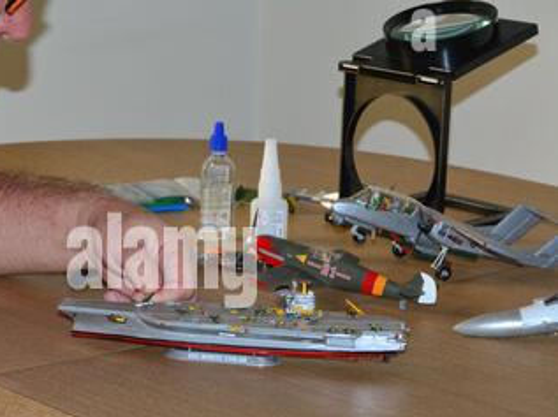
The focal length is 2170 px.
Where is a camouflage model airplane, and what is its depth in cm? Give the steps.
Pixel: (333, 271)
Endpoints: (257, 256), (435, 294)
Span in the image = sqrt((435 - 257)**2 + (294 - 256)**2) = 182 px
Physical span ~ 15.3 cm
Depth = focal length * physical span / span in the image = 2170 * 15.3 / 182 = 182.4 cm
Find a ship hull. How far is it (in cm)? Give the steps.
Pixel: (240, 331)
Endpoints: (60, 310), (405, 342)
Span in the image = sqrt((405 - 60)**2 + (342 - 310)**2) = 346 px
Physical span ~ 26.4 cm
Depth = focal length * physical span / span in the image = 2170 * 26.4 / 346 = 165.6 cm
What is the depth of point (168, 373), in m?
1.635
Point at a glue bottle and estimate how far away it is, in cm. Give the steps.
Pixel: (217, 185)
Endpoints: (217, 238), (219, 122)
Span in the image = sqrt((219 - 217)**2 + (238 - 122)**2) = 116 px
Physical span ~ 11.1 cm
Depth = focal length * physical span / span in the image = 2170 * 11.1 / 116 = 207.6 cm
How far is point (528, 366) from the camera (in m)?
1.650
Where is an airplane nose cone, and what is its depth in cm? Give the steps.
Pixel: (491, 326)
Endpoints: (455, 329), (521, 322)
Span in the image = sqrt((521 - 455)**2 + (329 - 322)**2) = 66 px
Physical span ~ 5.3 cm
Depth = focal length * physical span / span in the image = 2170 * 5.3 / 66 = 174.3 cm
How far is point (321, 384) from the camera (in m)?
1.616
